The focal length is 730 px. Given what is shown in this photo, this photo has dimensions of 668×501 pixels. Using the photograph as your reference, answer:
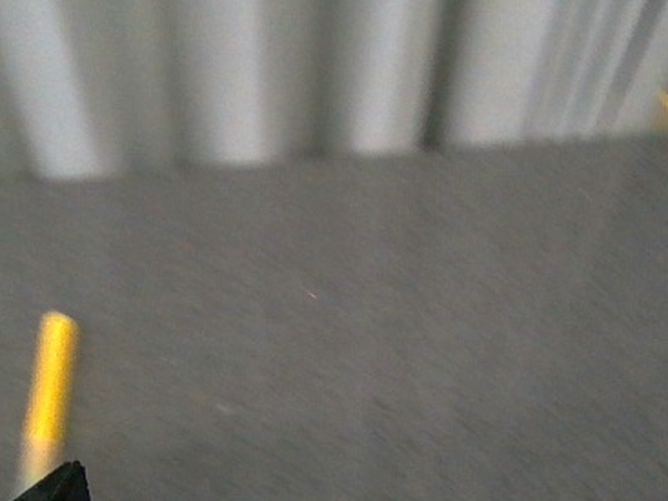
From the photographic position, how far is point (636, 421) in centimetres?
42.3

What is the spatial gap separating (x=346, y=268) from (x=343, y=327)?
0.062m

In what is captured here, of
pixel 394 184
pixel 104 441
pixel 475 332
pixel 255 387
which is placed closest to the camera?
pixel 104 441

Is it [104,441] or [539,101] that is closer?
[104,441]

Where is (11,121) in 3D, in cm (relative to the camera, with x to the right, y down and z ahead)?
(-26.5, -10.5, 60.2)

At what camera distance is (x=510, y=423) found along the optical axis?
41.8 centimetres

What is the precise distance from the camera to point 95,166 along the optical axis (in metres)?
0.594

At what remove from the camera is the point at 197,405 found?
1.380 ft

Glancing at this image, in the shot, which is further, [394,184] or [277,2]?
[394,184]

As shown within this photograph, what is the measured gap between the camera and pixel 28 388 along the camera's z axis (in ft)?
1.398

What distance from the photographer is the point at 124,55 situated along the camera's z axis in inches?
22.88

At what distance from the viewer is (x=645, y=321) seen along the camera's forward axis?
1.615 ft

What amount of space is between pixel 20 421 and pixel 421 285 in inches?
10.86

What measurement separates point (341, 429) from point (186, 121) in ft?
1.090

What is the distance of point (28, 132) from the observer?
58.9cm

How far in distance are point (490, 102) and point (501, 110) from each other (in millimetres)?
12

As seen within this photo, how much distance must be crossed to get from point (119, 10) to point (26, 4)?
0.074 m

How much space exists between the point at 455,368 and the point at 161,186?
29.4cm

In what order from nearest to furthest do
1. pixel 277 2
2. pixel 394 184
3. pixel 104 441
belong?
pixel 104 441, pixel 277 2, pixel 394 184

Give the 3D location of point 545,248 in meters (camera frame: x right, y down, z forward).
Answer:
(0.159, 0.000, 0.553)

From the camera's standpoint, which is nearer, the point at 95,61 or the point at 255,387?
the point at 255,387

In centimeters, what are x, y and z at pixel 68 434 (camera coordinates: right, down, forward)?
(-15.1, 10.5, 40.0)

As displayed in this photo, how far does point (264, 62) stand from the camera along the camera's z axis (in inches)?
22.12
